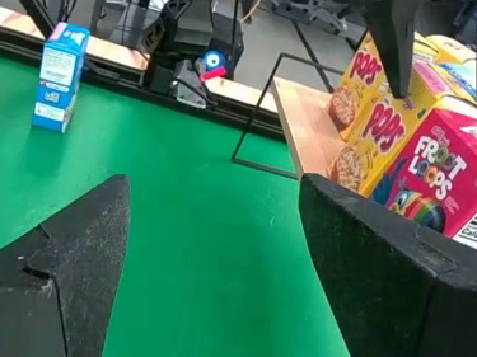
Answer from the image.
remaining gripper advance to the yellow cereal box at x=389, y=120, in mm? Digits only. 200
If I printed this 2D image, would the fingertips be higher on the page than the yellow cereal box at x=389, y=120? no
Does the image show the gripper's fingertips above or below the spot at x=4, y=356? above
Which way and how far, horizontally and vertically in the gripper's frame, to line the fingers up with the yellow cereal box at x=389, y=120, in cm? right 14.6 / down 5.1
